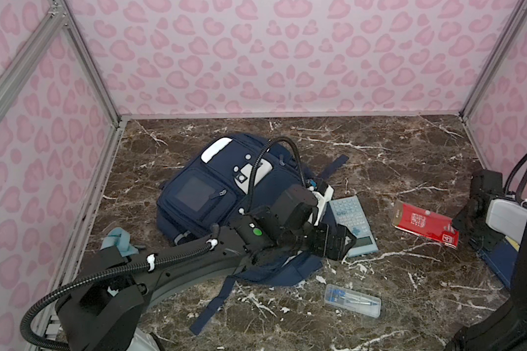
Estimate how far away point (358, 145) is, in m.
1.159
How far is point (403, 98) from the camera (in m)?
1.222
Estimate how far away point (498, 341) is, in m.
0.582
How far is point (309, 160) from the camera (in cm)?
111.2
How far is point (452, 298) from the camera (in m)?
0.854
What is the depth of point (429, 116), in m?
1.241
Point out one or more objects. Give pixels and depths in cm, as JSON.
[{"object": "clear plastic pen case", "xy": [355, 301], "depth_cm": 84.0}, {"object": "right aluminium corner post", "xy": [498, 55], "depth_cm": 106.0}]
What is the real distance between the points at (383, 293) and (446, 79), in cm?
69.8
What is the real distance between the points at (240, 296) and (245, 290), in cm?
1.7
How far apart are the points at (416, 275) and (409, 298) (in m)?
0.063
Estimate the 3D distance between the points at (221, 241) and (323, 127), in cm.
71.7
